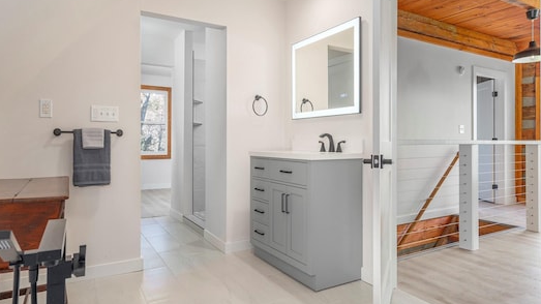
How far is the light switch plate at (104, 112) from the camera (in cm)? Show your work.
Endpoints: (90, 113), (119, 114)
Physical size ≈ 22.9 cm
Apparent size = √((119 - 90)² + (114 - 113)²) = 29 px
Focal length ≈ 320 px
Depth = focal length × physical size / apparent size = 320 × 22.9 / 29 = 252.7 cm
